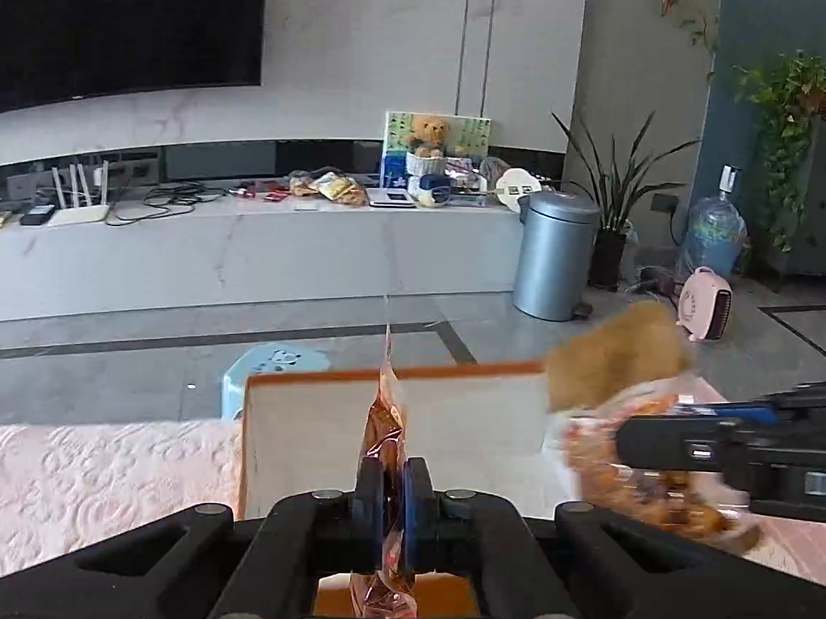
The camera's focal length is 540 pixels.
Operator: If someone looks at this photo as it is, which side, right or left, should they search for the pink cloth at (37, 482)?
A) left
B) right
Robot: A
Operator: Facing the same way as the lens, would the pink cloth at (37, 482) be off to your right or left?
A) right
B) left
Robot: B
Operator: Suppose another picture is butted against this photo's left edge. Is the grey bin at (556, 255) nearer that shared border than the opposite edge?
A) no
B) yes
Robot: A
